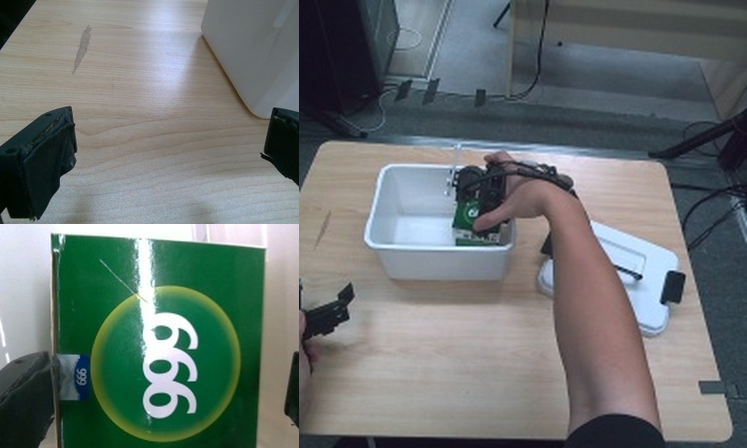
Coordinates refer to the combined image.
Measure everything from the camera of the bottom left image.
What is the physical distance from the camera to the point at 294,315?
204 millimetres

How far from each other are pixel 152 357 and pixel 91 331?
0.020 meters

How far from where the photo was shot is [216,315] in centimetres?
9.2

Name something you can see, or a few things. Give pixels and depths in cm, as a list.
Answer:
- box (157, 364): 8.8 cm

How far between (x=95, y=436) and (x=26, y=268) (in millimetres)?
115

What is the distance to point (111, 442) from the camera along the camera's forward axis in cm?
8.6

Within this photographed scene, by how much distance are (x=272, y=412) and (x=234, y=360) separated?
134mm

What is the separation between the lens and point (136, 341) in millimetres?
86

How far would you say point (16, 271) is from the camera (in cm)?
16.0

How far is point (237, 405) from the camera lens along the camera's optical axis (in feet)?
0.309

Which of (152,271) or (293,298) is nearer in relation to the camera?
(152,271)

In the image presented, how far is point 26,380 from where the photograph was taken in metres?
0.074

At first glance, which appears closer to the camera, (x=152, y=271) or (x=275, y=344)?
(x=152, y=271)

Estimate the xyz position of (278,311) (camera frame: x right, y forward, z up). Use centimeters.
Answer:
(8.9, 20.1, 1.7)

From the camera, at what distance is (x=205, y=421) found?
9.2 centimetres

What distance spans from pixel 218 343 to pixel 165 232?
0.360ft

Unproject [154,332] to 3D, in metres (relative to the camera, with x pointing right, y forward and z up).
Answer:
(0.001, 0.087, 0.001)
